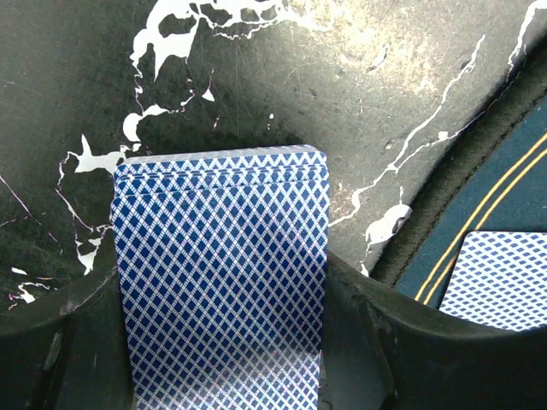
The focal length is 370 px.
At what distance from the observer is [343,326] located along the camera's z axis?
75 millimetres

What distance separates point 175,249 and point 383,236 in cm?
8.6

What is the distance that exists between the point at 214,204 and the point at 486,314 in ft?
0.447

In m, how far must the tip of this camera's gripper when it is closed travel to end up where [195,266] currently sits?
0.044

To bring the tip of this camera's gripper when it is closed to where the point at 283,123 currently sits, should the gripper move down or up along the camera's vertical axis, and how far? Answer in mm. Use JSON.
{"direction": "up", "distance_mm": 47}

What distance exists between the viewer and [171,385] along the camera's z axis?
11.2cm

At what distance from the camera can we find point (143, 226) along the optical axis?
0.324ft

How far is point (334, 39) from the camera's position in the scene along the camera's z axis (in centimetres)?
11.8

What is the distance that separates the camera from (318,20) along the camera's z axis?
11.5 centimetres

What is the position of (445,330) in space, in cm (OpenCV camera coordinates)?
(3.2, 2.3, 7.2)

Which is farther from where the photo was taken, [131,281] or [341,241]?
[341,241]

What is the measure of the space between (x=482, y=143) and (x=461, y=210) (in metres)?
0.026

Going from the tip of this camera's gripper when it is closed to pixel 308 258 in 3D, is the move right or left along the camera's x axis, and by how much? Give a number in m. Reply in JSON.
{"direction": "right", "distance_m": 0.028}

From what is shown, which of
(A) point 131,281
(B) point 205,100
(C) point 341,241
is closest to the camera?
(A) point 131,281

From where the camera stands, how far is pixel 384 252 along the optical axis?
0.154 metres

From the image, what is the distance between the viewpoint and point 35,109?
0.117 m

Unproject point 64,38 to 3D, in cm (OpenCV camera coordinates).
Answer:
(-6.5, -5.2, 10.9)

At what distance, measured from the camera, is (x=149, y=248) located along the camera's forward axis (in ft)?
0.330

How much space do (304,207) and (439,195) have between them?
60mm

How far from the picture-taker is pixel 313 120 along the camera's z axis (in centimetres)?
12.8

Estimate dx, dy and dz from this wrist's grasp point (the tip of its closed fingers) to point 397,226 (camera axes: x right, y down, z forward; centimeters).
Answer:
(6.5, -1.1, 0.1)

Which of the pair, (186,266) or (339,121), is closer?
(186,266)

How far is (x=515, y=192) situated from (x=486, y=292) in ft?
0.150

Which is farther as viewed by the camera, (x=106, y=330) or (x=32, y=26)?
(x=32, y=26)

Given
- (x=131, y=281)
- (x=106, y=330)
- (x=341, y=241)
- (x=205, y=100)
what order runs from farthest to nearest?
(x=341, y=241) > (x=205, y=100) > (x=131, y=281) > (x=106, y=330)

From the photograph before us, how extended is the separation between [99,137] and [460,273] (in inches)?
5.87

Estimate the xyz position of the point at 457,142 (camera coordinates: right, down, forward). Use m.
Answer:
(0.064, -0.022, 0.137)
